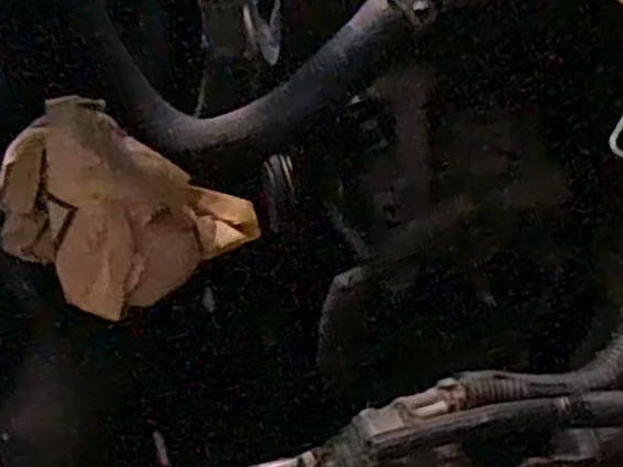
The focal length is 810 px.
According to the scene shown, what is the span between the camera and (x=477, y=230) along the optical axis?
451 millimetres

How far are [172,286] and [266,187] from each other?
0.388 ft

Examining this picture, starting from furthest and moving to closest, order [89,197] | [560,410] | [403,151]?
[403,151]
[560,410]
[89,197]

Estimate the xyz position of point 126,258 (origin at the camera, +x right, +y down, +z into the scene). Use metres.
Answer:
(-0.072, 0.010, 0.314)

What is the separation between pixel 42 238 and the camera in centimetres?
30.7

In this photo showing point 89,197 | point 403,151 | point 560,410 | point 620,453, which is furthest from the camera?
point 403,151

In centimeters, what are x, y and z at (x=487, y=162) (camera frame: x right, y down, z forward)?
(9.6, -3.9, 44.5)

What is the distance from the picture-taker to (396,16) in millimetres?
349

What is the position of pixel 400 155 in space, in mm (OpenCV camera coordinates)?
(48, -42, 439)

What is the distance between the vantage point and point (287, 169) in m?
0.430

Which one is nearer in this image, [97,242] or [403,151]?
[97,242]

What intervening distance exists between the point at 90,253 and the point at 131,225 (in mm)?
19

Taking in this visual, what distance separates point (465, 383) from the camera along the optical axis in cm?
35.0

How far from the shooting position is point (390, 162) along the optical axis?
0.438m

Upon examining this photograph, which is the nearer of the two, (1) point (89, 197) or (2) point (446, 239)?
(1) point (89, 197)

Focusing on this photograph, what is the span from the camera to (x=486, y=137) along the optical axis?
17.43 inches

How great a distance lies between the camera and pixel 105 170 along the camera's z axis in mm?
310

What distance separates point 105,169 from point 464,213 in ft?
0.703

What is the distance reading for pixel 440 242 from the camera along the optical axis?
448mm

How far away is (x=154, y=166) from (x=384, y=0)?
121mm

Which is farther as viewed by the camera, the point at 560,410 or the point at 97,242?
the point at 560,410

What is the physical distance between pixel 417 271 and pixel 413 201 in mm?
39

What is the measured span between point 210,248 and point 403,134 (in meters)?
0.144
